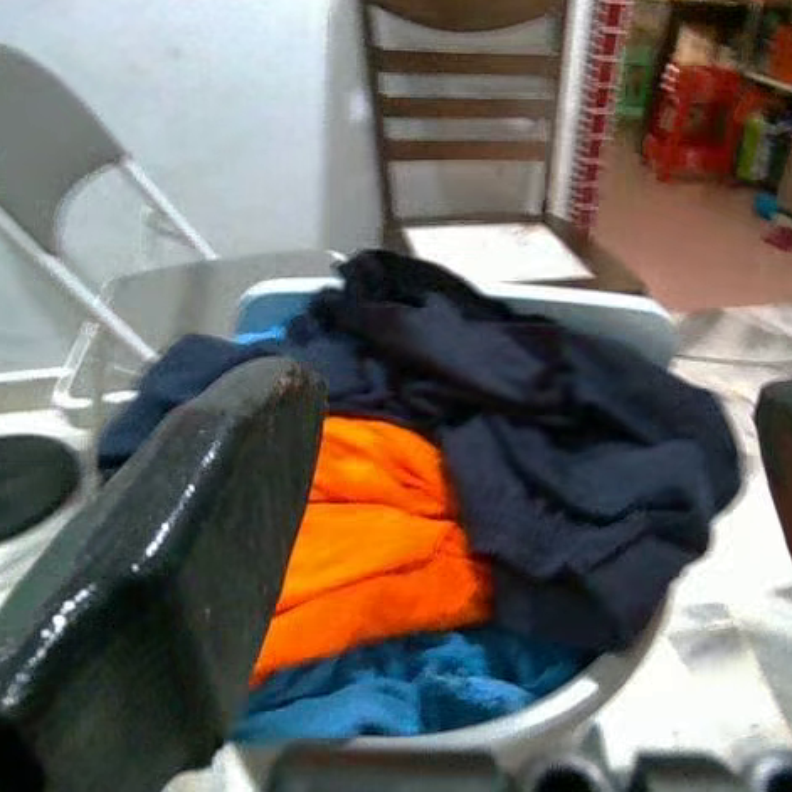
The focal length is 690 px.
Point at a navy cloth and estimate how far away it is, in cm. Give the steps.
Location: (594, 463)
Edge pixels: (288, 336), (694, 557)
Size in pixels = √((694 − 288)² + (557 − 336)²) = 462 px
True size ≈ 29.0 cm
Distance from the camera = focal length × true size ÷ size in pixels = 690 × 29.0 ÷ 462 = 43.3 cm
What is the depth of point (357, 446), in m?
0.398
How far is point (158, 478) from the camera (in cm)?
6.6
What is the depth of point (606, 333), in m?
0.586
